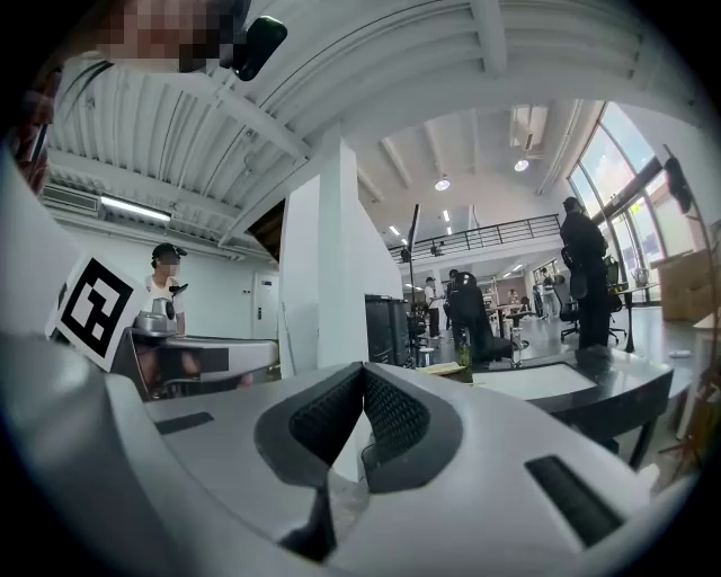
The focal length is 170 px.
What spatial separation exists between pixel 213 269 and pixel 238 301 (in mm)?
1001

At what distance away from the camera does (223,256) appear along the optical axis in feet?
11.692

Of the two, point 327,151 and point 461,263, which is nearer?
point 327,151

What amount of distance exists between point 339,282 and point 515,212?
276.88 inches

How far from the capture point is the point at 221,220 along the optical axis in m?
2.573

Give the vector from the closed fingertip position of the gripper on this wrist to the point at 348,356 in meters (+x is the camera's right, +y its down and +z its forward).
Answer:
(-0.077, 0.361, 0.832)

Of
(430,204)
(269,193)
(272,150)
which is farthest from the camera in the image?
(430,204)

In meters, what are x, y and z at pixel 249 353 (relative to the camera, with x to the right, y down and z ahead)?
(-0.100, 0.060, 0.128)

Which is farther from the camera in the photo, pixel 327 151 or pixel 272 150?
pixel 272 150

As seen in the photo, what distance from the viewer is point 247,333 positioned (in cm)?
378.3

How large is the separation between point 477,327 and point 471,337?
4.93 inches

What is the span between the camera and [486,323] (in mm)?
1237

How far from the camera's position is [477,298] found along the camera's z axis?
4.157 ft

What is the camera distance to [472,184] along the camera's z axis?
17.268 ft

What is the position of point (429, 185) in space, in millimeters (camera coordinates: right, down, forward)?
(2669, -4001, 6043)

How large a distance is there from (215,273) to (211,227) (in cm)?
125.5

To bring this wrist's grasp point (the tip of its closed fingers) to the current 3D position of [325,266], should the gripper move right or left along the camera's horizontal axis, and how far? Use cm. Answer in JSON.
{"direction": "left", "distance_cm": 24.0}

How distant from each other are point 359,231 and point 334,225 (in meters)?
0.243

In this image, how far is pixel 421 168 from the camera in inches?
219.69

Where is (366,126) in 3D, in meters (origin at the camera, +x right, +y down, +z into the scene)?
(0.029, -1.336, 1.135)

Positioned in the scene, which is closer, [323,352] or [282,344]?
[323,352]

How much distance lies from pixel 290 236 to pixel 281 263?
333mm

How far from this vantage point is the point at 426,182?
6080 mm

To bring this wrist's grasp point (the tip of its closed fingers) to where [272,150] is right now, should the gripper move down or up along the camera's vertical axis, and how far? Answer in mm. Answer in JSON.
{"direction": "up", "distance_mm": 1557}

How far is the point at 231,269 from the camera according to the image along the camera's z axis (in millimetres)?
3703

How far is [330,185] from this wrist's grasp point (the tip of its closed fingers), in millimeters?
1354

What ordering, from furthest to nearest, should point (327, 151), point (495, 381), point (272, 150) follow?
1. point (272, 150)
2. point (327, 151)
3. point (495, 381)
